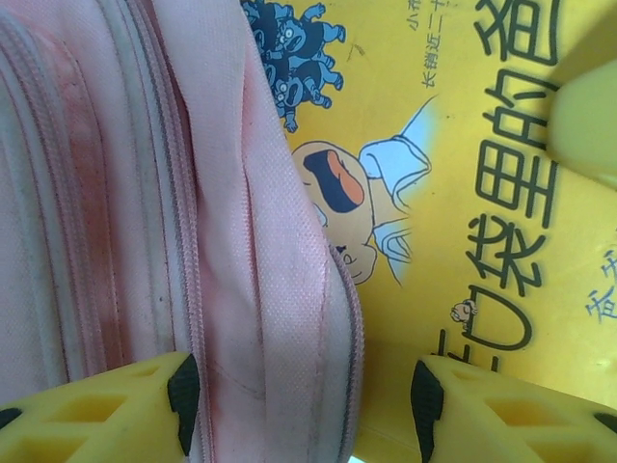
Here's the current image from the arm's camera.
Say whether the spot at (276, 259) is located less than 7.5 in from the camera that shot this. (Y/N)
Y
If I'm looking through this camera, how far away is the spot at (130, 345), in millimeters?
About 108 mm from the camera.
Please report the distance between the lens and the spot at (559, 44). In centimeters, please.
Somewhere near 8 cm.
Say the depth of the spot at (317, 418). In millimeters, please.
It's roughly 94 mm from the lens.
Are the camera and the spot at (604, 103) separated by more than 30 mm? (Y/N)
Y
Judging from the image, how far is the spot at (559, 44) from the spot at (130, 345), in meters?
Somewhere around 0.13 m.
